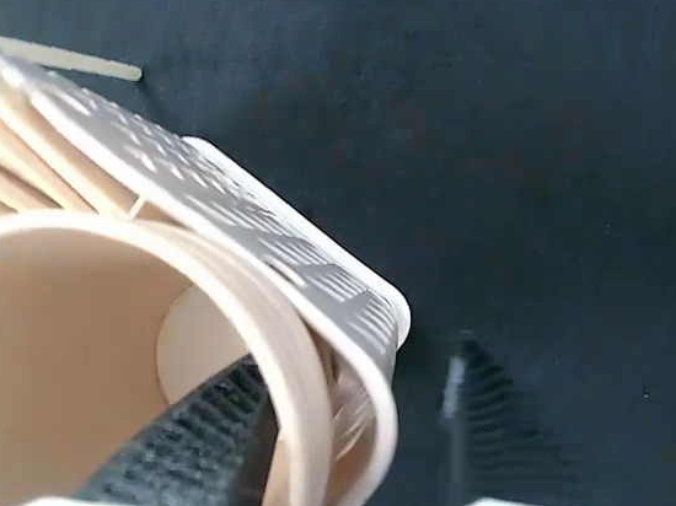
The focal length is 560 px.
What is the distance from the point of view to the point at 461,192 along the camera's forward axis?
242mm

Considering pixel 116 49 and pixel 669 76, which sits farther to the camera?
pixel 116 49

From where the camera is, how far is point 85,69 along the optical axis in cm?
26.1

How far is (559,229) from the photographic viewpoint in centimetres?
23.7

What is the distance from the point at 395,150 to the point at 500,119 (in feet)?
0.151

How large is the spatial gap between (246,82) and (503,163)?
11.8cm

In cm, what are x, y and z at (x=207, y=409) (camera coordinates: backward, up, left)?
(-10.3, -2.9, 2.4)

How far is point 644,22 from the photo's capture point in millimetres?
226

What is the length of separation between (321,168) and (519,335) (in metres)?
0.114

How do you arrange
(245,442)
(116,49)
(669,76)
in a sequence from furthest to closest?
(116,49) → (669,76) → (245,442)

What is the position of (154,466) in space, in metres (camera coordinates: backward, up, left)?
(-0.089, -0.034, 0.029)

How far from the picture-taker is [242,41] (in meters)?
0.250

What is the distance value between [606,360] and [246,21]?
21.5cm

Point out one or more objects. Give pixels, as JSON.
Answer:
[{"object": "basket wall", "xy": [262, 249]}, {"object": "top cup", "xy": [64, 340]}]

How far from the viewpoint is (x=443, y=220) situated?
9.59 inches

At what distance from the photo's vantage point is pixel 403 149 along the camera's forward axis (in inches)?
9.59

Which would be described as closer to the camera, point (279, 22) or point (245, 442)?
point (245, 442)

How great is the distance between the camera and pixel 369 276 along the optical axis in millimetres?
246
